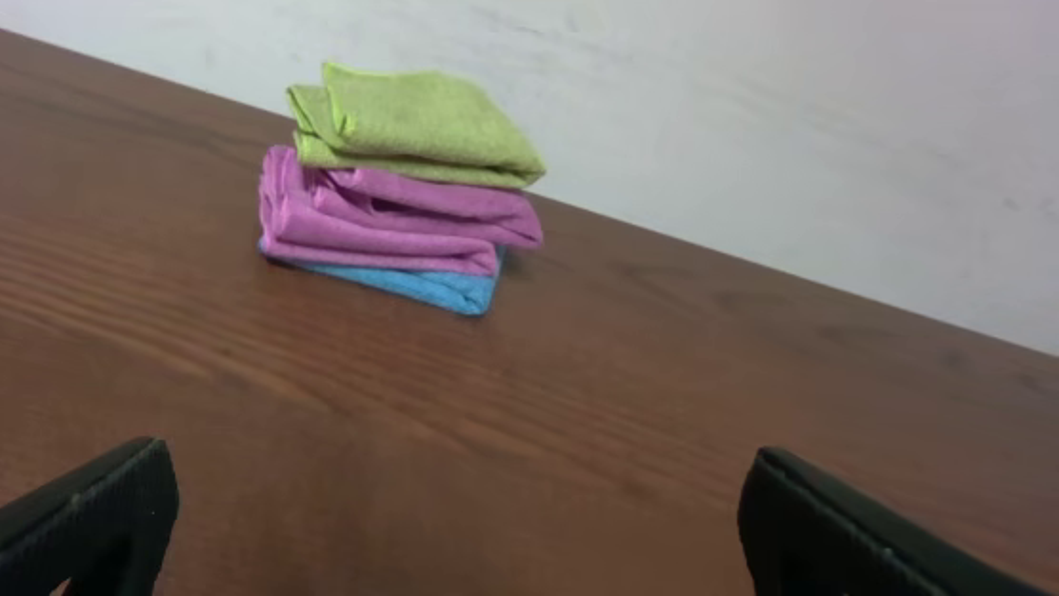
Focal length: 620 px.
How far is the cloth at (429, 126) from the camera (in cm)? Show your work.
Real size ≈ 15.2 cm
Opposite edges: (294, 113), (523, 135)
Apparent size = √((523 - 294)² + (135 - 113)²) = 230 px
Distance from the camera = focal length · real size / apparent size = 620 · 15.2 / 230 = 41.0 cm
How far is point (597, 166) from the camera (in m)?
0.635
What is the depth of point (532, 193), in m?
0.627
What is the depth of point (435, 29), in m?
0.586
